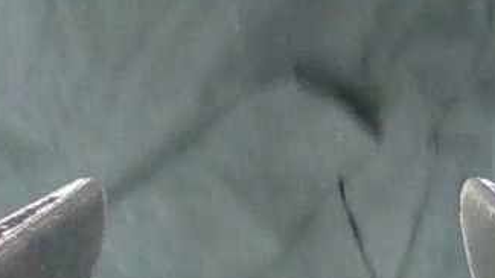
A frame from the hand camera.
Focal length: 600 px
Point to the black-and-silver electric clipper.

This photo doesn't show any black-and-silver electric clipper.

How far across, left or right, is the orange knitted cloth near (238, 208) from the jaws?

This image doesn't seem to have an orange knitted cloth in it.

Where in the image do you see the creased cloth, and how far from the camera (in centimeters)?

(267, 198), 24.8 cm

